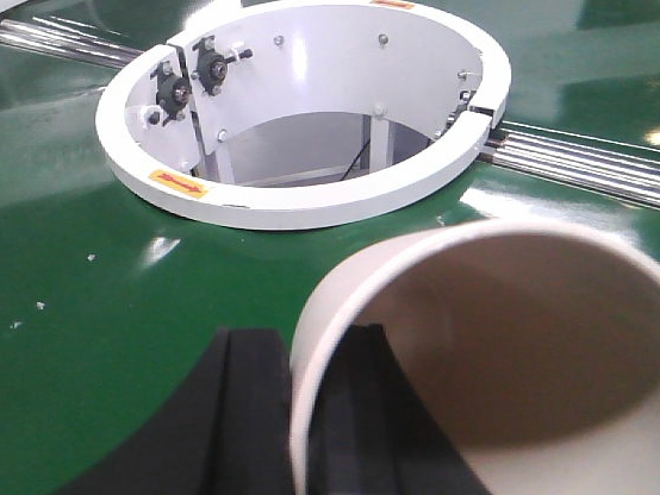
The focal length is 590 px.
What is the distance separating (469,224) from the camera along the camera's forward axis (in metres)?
0.113

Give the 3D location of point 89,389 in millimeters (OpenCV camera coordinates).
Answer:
(-218, 129, 533)

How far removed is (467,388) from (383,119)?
1084 millimetres

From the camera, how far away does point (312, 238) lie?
67.0 cm

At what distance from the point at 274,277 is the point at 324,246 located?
0.230 ft

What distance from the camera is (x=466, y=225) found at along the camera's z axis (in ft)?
0.366

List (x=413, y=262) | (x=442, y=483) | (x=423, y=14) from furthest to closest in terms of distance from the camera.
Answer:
(x=423, y=14), (x=413, y=262), (x=442, y=483)

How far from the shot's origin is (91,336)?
0.578m

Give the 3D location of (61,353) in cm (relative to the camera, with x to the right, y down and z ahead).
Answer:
(-25.8, 10.3, 56.2)

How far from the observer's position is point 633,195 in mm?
709

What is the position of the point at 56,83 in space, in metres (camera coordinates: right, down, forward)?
(-0.468, -0.280, 0.981)

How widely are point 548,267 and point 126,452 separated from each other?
0.096m

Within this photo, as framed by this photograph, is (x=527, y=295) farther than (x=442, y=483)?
Yes

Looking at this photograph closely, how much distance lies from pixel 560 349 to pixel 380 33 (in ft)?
3.402

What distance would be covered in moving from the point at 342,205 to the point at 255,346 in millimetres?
553

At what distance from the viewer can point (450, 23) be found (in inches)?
39.18

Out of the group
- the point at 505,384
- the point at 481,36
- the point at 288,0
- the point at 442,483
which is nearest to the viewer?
the point at 442,483

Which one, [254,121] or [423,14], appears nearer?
[423,14]

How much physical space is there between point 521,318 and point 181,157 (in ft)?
3.207

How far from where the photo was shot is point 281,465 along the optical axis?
3.36 inches

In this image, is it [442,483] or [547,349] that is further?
[547,349]

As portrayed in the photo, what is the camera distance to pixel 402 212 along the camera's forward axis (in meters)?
0.697

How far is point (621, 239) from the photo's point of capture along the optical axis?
651 millimetres
